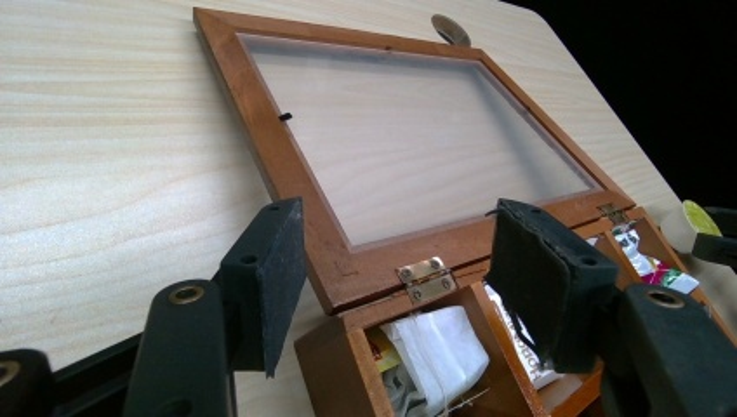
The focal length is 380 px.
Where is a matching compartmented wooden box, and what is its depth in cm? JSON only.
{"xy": [397, 132], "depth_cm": 26.6}
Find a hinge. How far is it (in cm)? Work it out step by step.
Position in the image: (426, 277)
Edge pixels: (420, 262), (433, 298)
Span in the image = sqrt((433 - 420)^2 + (298 - 262)^2) = 38 px
Physical span: about 1.6 cm
Depth = focal length * physical span / span in the image = 380 * 1.6 / 38 = 16.0 cm
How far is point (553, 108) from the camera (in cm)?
41.5
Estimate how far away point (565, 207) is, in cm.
23.1
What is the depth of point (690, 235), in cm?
35.5
